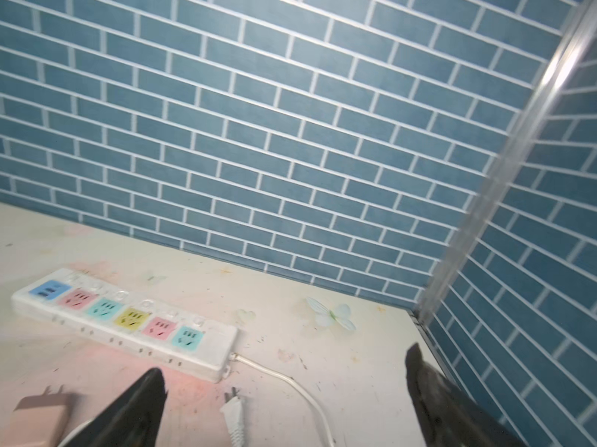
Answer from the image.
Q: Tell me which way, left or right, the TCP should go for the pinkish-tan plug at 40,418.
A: left
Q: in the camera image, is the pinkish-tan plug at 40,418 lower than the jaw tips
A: yes
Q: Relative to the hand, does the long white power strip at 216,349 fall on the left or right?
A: left
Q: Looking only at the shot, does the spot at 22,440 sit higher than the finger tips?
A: no
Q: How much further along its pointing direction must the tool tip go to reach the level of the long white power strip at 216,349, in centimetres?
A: around 18.6 centimetres
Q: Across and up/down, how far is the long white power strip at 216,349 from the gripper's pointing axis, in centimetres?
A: 9.6 centimetres to the left / 21.0 centimetres down
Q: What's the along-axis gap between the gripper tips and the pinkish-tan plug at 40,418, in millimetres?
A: around 79 millimetres
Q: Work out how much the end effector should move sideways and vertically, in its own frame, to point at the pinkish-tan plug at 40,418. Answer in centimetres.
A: 23.8 centimetres to the left / 17.4 centimetres down
